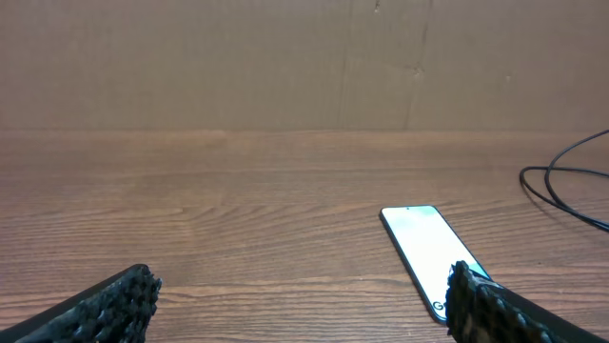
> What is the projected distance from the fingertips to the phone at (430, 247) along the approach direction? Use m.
Around 0.197 meters forward.
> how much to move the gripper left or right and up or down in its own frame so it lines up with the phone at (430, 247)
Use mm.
To center the phone at (430, 247) on the tool axis, the gripper moves 138 millimeters to the right and 151 millimeters down.
